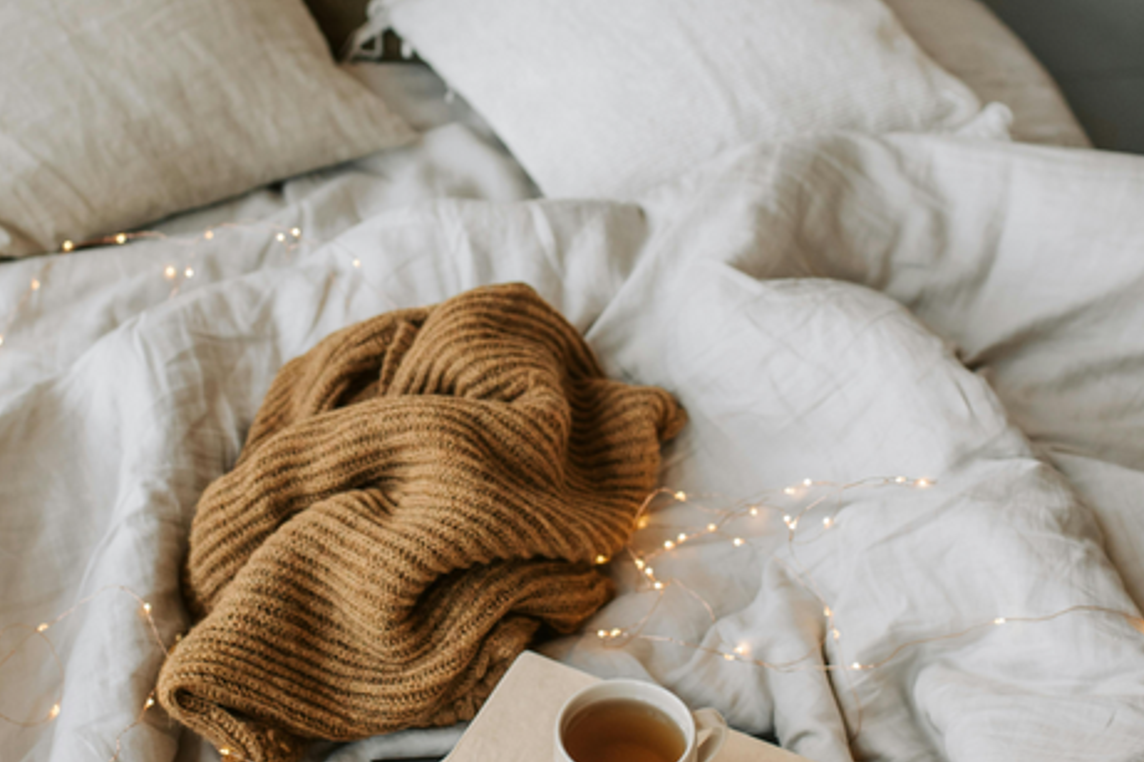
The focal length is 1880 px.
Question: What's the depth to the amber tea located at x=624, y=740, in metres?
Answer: It's roughly 1.012 m from the lens.

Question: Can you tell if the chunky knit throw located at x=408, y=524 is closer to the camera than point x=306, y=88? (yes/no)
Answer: yes

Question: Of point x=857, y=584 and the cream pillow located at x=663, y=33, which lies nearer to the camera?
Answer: That's point x=857, y=584.

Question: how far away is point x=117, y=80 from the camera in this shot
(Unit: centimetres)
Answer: Around 166.1 cm.

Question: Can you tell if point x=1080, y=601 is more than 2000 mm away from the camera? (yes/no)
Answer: no

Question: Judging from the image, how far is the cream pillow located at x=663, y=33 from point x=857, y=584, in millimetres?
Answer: Close to 666 mm.

